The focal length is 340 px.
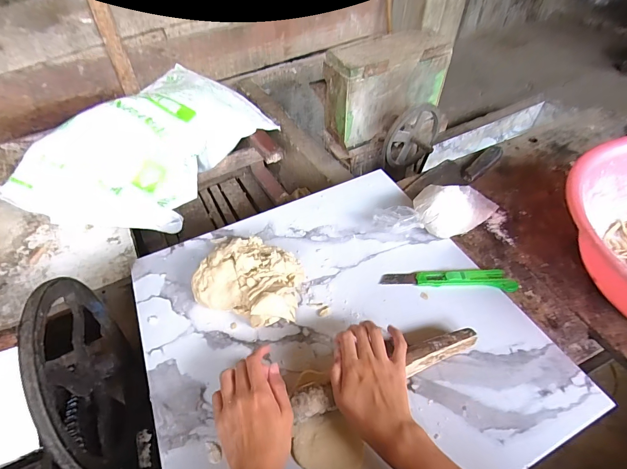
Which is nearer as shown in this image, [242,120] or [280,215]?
[280,215]

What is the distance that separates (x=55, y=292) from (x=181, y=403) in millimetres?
207

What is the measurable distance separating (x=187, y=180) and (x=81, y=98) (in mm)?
676

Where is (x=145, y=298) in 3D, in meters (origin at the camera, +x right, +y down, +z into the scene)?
(-0.258, 0.098, 0.528)

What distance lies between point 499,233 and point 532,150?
273 mm

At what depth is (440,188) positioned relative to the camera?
0.555m

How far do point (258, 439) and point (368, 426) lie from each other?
11.2 cm

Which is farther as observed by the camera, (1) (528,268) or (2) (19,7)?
(2) (19,7)

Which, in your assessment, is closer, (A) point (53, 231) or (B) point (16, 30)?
(A) point (53, 231)

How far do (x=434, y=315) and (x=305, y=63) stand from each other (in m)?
1.471

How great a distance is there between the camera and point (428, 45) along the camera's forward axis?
93.7 centimetres

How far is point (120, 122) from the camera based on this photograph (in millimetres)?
899

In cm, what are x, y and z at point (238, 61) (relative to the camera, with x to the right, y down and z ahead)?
(-32.5, -75.7, 149.6)

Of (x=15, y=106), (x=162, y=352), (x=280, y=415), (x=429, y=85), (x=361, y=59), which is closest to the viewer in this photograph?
(x=280, y=415)

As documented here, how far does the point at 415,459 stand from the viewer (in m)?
0.318

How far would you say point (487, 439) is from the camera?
38.7 cm

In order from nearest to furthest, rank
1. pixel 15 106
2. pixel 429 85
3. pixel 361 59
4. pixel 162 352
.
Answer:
pixel 162 352 < pixel 361 59 < pixel 429 85 < pixel 15 106

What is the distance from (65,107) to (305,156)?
89.9cm

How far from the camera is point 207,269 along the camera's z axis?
0.504m

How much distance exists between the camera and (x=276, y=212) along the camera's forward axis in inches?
25.02

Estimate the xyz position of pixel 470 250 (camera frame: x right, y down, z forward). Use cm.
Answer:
(25.9, 2.6, 56.6)

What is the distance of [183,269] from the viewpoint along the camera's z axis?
1.842 feet

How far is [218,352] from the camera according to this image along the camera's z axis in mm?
467
